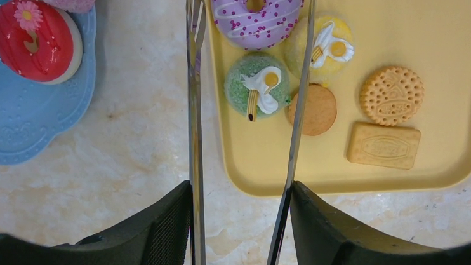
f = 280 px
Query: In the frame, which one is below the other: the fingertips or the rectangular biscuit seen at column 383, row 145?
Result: the fingertips
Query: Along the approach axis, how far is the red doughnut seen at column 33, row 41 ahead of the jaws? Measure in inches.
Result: 5.1
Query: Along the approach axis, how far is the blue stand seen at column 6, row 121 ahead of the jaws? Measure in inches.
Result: 4.6
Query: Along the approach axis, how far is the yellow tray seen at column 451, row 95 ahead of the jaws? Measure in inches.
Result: 4.0
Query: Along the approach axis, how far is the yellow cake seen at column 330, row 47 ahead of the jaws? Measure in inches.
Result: 4.1
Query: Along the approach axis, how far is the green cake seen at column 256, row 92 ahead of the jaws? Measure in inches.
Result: 3.6
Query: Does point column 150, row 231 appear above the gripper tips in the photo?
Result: no
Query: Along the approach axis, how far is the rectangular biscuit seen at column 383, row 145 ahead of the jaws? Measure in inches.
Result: 3.0
